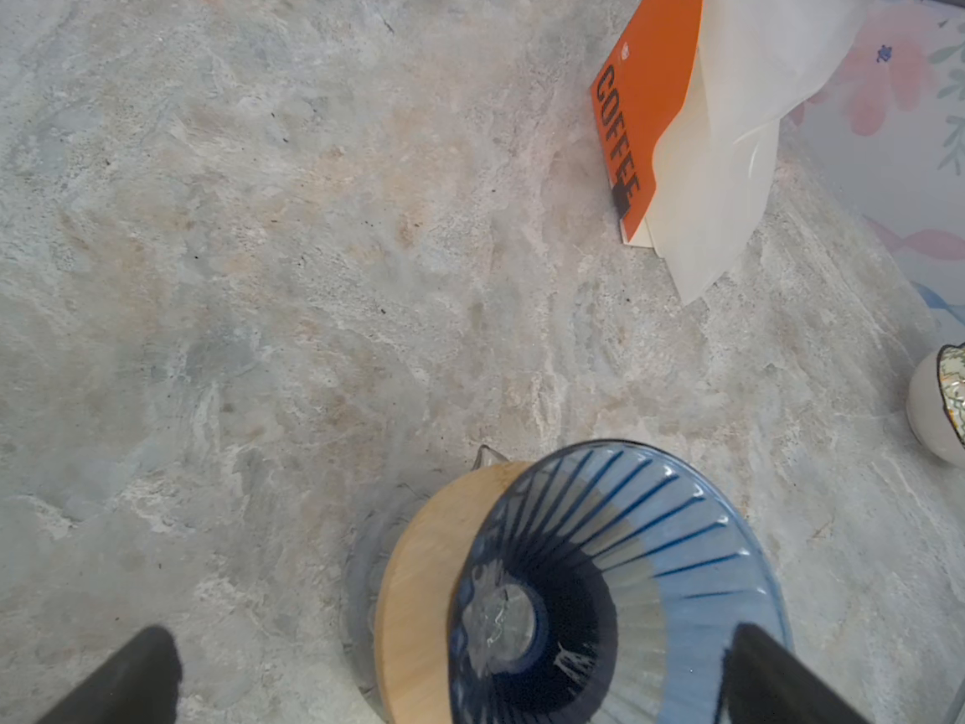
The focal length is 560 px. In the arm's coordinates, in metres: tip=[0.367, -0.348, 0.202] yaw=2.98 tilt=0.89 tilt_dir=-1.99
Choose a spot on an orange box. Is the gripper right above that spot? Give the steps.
Orange box: at (641, 86)
Where the gripper would land: (325, 606)
Error right in the image ≈ 0.174 m
Error up in the image ≈ 0.284 m
Image right, in the arm's axes = (cos(yaw), sin(yaw)) = (cos(2.98), sin(2.98)) = (-0.987, 0.161)
Image up, in the arm's axes = (-sin(yaw), cos(yaw)) = (-0.161, -0.987)
Move = error right × image right + error up × image up = 0.174 × (-0.987, 0.161) + 0.284 × (-0.161, -0.987) = (-0.217, -0.252) m
Target = tip + move = (0.367, -0.348) + (-0.217, -0.252) = (0.150, -0.600) m
Distance to move = √((-0.217)² + (-0.252)²) = 0.333 m
Lined up (within 0.02 m)? 0.333 ≥ 0.02, so no
